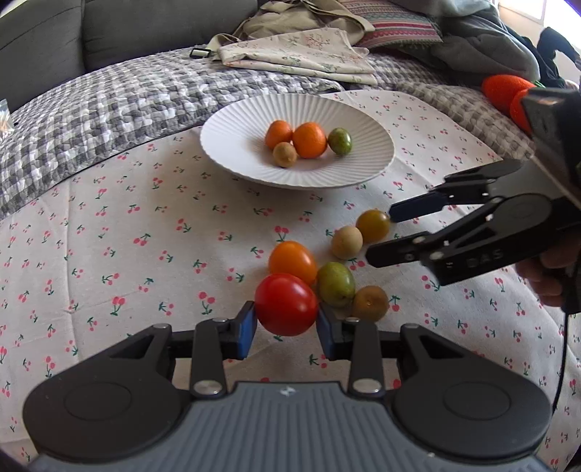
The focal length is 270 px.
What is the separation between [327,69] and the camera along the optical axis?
43.2cm

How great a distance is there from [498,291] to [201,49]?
693 millimetres

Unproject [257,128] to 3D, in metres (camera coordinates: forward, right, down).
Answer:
(0.315, -0.037, -0.144)

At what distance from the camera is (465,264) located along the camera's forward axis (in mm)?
125

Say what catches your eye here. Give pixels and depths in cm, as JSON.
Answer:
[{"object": "red tomato", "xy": [285, 304], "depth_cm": 13.0}, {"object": "brown fruit", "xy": [370, 303], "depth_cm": 17.5}]

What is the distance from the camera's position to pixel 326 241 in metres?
0.232

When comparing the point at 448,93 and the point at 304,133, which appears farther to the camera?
the point at 448,93

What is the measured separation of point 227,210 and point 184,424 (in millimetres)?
214

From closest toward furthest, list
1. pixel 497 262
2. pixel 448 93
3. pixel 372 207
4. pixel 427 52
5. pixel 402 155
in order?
pixel 497 262
pixel 372 207
pixel 402 155
pixel 448 93
pixel 427 52

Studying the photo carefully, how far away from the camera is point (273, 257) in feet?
0.634

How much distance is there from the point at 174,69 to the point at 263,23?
0.342 m

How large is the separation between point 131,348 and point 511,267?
0.329 metres

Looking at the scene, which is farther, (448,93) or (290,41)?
(290,41)

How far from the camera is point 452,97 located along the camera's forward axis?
400mm

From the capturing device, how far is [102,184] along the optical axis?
27.0cm

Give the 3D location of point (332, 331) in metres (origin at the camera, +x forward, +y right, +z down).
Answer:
(0.103, 0.018, 0.035)

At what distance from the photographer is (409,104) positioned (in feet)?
1.368

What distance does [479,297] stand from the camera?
0.644ft
